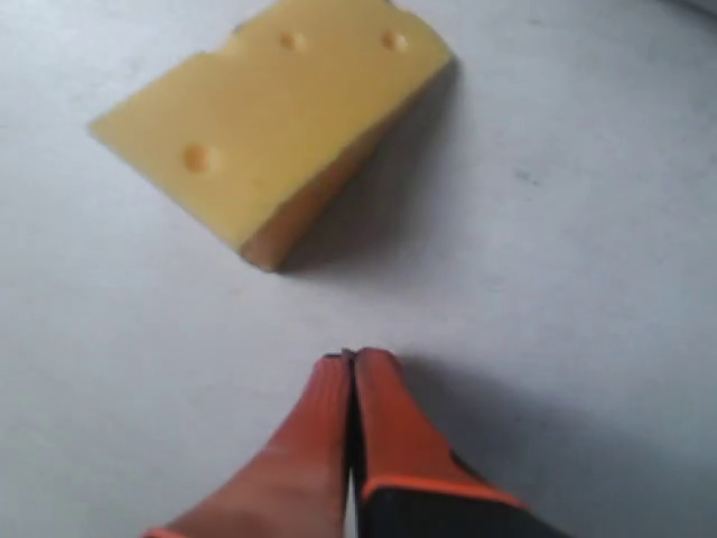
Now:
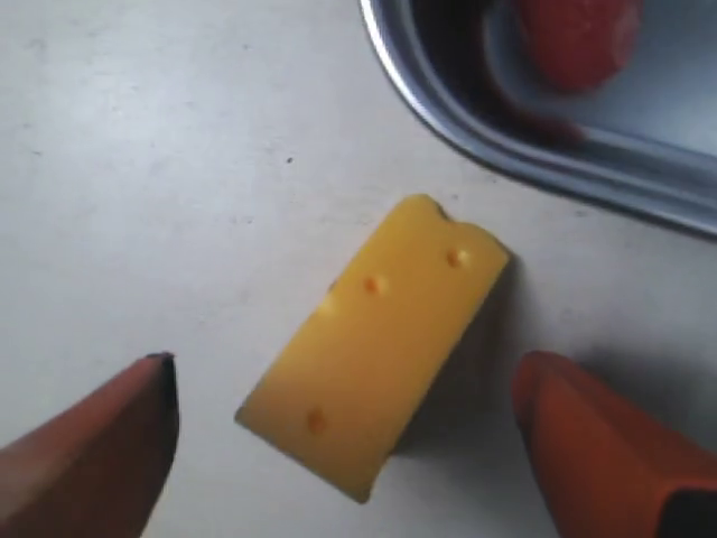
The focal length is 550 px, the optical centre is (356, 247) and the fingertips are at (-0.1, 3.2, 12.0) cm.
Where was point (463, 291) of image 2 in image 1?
[393, 75]
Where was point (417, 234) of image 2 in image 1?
[351, 3]
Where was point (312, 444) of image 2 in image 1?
[186, 180]
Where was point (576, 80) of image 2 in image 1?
out of view
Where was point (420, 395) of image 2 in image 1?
[329, 158]
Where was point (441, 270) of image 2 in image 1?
[375, 49]
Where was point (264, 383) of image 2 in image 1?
[131, 103]
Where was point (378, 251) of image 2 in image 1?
[301, 6]
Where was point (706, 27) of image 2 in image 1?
out of view
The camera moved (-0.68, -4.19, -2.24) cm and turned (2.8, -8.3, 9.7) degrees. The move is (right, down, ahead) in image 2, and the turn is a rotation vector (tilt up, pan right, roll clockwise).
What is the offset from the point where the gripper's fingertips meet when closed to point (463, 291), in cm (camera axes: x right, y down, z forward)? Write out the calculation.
In image 1: (393, 75)
Lens distortion: small
Without the rotation = (393, 75) rotated by (-2.8, 8.3, -9.7) degrees = (445, 91)
Shift in y = 91 - 291 = -200 px
Pixels from centre = 91 - 247 = -156 px
Depth = (focal length × move down - pixels from centre × move ahead) / shift = (550 × (-4.19) - (-156) × (-2.24)) / (-200) = (-2304.5 - 349.44) / (-200) = -2653.94 / (-200) = 13.3 cm
Right of the camera = (x - centre x) × depth / focal length = (463 - 356) × 13.3 / 550 = 2.6 cm
Down from the camera = (y - centre y) × depth / focal length = (291 - 247) × 13.3 / 550 = 1.1 cm
Offset = (right, down, depth) - fingertips = (2.6, 1.1, 13.3) - (-0.1, 3.2, 12.0) = (2.7, -2.1, 1.3) cm
Between the fingers? no
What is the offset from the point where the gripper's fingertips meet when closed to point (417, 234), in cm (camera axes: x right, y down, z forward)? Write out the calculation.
In image 1: (351, 3)
Lens distortion: small
Without the rotation = (351, 3) rotated by (-2.8, 8.3, -9.7) degrees = (392, 31)
Shift in y = 31 - 234 = -203 px
Pixels from centre = 31 - 247 = -216 px
Depth = (focal length × move down - pixels from centre × move ahead) / shift = (550 × (-4.19) - (-216) × (-2.24)) / (-203) = (-2304.5 - 483.84) / (-203) = -2788.34 / (-203) = 13.7 cm
Right of the camera = (x - centre x) × depth / focal length = (417 - 356) × 13.7 / 550 = 1.5 cm
Down from the camera = (y - centre y) × depth / focal length = (234 - 247) × 13.7 / 550 = -0.3 cm
Offset = (right, down, depth) - fingertips = (1.5, -0.3, 13.7) - (-0.1, 3.2, 12.0) = (1.6, -3.5, 1.7) cm
Between the fingers? no
